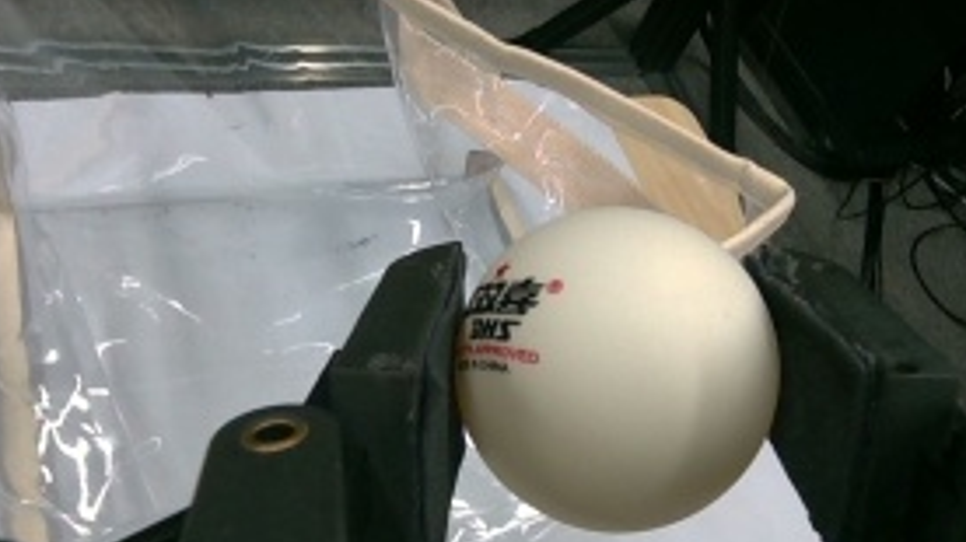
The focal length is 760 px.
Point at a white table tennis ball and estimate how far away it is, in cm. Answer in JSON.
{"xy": [617, 368], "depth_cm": 8.0}
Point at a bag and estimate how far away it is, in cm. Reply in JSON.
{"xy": [166, 106], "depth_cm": 40.1}
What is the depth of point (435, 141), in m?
0.408
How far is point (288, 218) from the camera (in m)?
0.392
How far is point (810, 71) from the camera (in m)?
1.537
